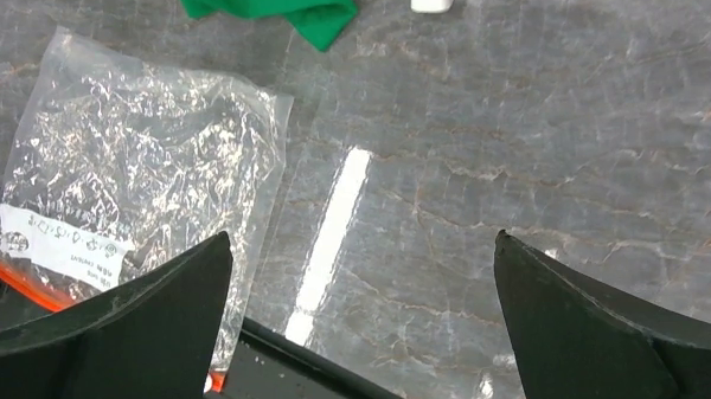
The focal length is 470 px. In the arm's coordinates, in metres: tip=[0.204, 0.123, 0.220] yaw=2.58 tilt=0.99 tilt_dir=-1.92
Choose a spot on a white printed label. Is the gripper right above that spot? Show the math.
White printed label: at (74, 252)
Spot straight below the gripper: (450, 231)
Offset right in the picture ≈ -0.323 m
Offset up in the picture ≈ -0.018 m
Picture right, in the arm's axes = (cos(yaw), sin(yaw)) = (cos(2.58), sin(2.58)) = (-0.846, 0.533)
Picture up, in the arm's axes = (-sin(yaw), cos(yaw)) = (-0.533, -0.846)
Move = offset right × picture right + offset up × picture up = -0.323 × (-0.846, 0.533) + (-0.018) × (-0.533, -0.846) = (0.283, -0.157) m
Goal = tip + move = (0.204, 0.123) + (0.283, -0.157) = (0.487, -0.034) m
Length of the move = √(0.283² + (-0.157)²) = 0.324 m
Lined up (within 0.02 m)? 0.324 ≥ 0.02, so no
